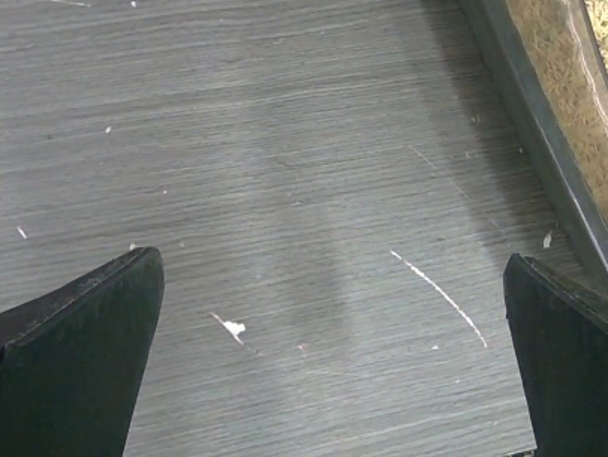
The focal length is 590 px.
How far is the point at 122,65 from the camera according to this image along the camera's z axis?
0.32m

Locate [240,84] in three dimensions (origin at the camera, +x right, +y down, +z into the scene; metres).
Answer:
(-0.035, -0.081, 0.328)

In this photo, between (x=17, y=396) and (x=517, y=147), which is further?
(x=517, y=147)

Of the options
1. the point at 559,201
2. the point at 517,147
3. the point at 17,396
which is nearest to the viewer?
the point at 17,396

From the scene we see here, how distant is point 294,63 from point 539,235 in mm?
176

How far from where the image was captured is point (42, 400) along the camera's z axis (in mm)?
92

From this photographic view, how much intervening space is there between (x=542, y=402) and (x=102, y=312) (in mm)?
90

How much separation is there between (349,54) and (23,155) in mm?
186

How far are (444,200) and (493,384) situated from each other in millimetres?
109

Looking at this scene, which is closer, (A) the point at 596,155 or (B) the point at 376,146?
(A) the point at 596,155

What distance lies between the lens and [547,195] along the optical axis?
0.31 meters

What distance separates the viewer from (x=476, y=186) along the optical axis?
33.8 centimetres

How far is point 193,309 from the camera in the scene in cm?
31.9

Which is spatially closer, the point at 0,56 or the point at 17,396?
the point at 17,396

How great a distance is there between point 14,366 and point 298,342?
246 millimetres

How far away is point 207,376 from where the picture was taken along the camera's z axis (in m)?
0.32

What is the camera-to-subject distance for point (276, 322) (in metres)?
0.32

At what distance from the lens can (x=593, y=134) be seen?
262mm

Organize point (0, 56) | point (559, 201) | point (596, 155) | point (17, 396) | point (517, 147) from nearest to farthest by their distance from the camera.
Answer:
point (17, 396)
point (596, 155)
point (559, 201)
point (0, 56)
point (517, 147)

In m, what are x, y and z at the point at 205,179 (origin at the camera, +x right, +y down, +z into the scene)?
(-0.053, -0.027, 0.323)

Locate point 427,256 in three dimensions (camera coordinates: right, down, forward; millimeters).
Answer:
(71, 16, 333)

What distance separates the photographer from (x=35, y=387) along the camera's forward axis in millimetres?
90

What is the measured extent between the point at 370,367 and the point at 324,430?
1.64 inches
